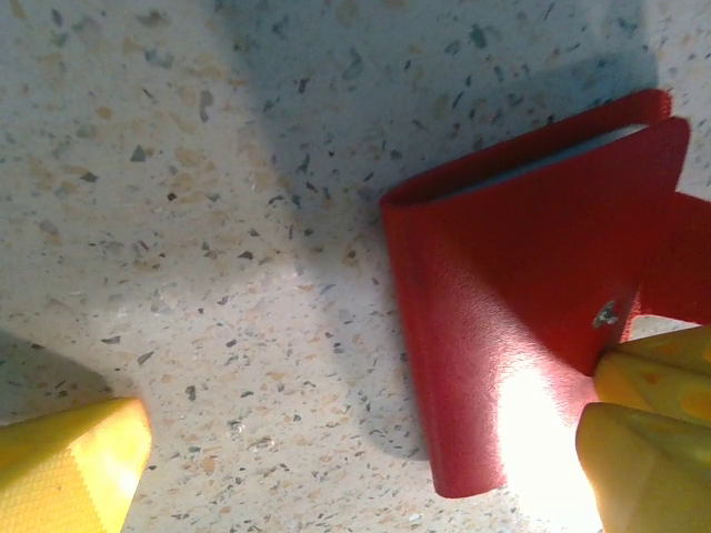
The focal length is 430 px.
how much up/down does the arm need to go, in the gripper's own frame, to face the red card holder near x=519, y=272 straight on
No need to be exact. Tell me briefly.

Jog 1 inch up.

With respect to the gripper, is the red card holder near x=519, y=272 located on the left or on the right? Tell me briefly.

Pretty sure it's right.

